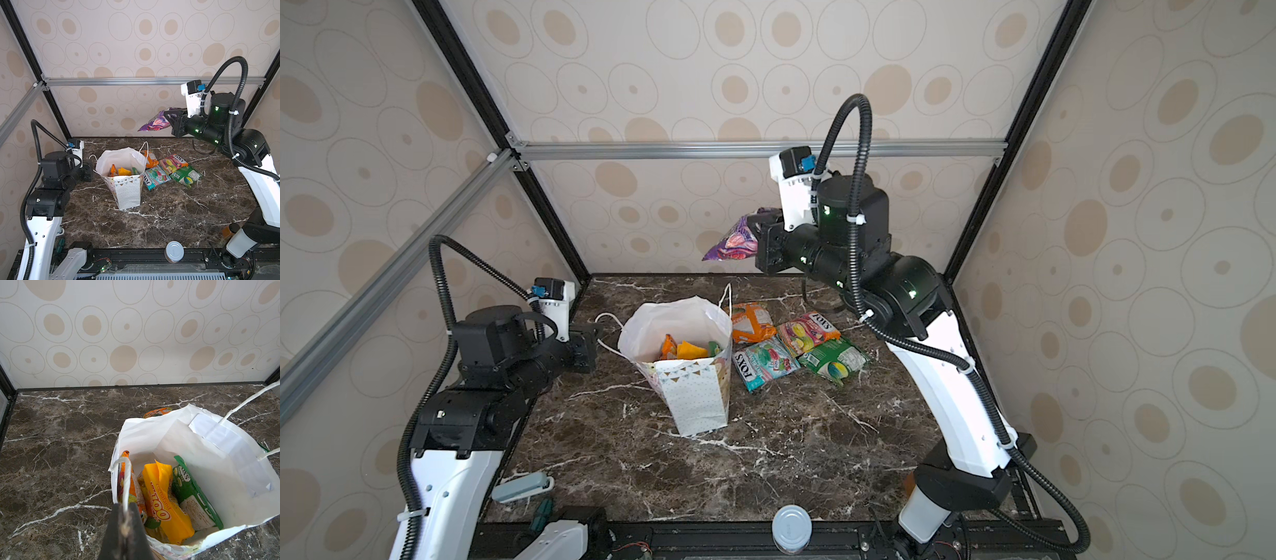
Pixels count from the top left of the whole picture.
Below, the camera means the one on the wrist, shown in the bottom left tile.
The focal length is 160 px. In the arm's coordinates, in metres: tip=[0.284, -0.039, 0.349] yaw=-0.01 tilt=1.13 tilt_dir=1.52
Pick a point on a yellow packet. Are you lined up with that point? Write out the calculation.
Yellow packet: at (164, 500)
Going straight down, the gripper lands at: (110, 543)
Gap right in the picture: about 0.092 m
Gap up in the picture: about 0.050 m
Picture right, in the arm's axes = (cos(yaw), sin(yaw)) = (cos(-0.01), sin(-0.01)) = (1.000, -0.010)
Picture up, in the arm's axes = (-sin(yaw), cos(yaw)) = (0.010, 1.000)
Move = gap right * picture right + gap up * picture up = 0.092 * (1.000, -0.010) + 0.050 * (0.010, 1.000) = (0.092, 0.049) m
Goal = tip + move = (0.284, -0.039) + (0.092, 0.049) = (0.376, 0.010) m
Length of the move = sqrt(0.092^2 + 0.049^2) = 0.104 m
Lined up (within 0.02 m)? 0.104 >= 0.02, so no
